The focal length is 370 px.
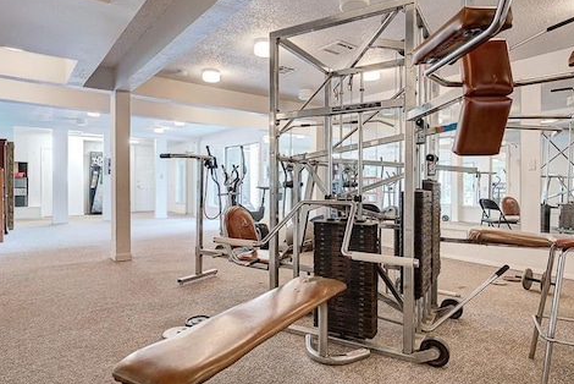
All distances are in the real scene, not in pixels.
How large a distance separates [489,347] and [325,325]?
1.09m

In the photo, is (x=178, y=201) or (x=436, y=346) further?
(x=178, y=201)

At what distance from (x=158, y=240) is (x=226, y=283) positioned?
133 inches

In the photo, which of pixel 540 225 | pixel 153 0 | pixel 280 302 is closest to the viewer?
pixel 280 302

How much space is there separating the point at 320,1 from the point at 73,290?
3465mm

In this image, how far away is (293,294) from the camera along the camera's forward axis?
1832 millimetres

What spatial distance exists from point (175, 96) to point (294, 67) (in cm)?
189

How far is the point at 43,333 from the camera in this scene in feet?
8.16

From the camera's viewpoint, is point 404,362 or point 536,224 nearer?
point 404,362

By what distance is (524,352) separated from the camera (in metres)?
2.30

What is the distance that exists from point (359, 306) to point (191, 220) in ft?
28.9

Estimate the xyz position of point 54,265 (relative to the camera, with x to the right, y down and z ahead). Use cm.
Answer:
(-289, 91, 454)

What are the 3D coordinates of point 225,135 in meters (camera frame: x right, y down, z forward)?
(-1.91, -1.75, 11.41)

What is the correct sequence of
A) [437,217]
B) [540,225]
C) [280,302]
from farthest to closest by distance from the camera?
[540,225] → [437,217] → [280,302]

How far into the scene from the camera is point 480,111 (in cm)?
163

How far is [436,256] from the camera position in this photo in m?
2.65

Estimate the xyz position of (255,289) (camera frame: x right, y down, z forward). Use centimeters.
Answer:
(-31, 95, 368)

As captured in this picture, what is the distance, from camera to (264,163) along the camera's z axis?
9.82 meters

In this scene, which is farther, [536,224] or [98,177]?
[98,177]

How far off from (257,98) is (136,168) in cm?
853

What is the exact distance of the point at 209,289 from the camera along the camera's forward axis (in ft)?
12.0

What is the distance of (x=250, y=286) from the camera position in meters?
3.76

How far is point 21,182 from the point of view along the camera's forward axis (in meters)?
10.6
